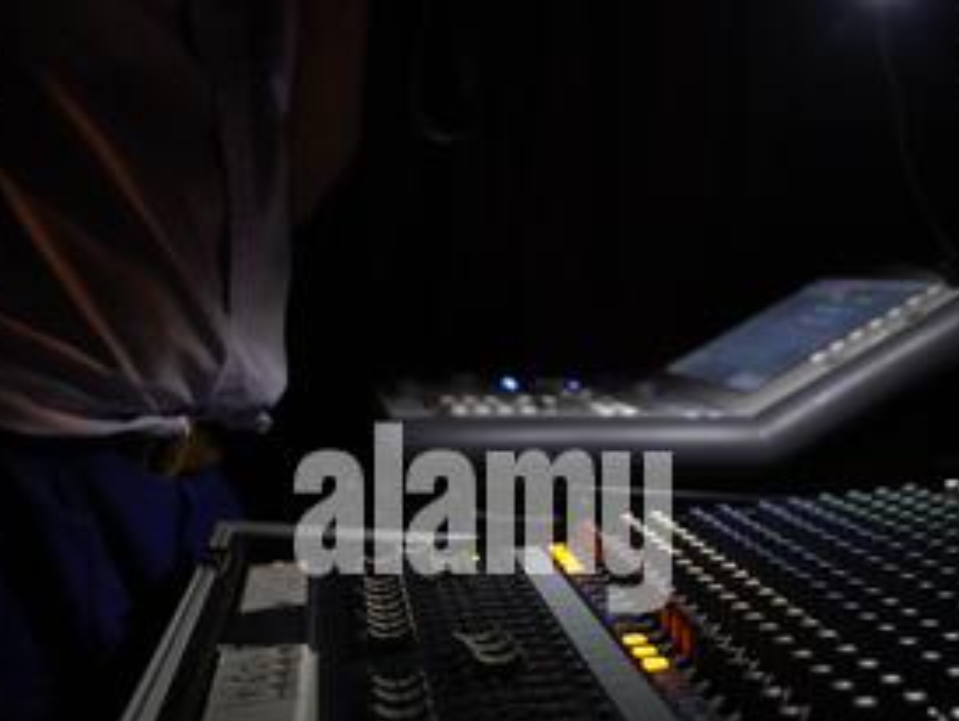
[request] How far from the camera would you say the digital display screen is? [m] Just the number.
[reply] 1.69
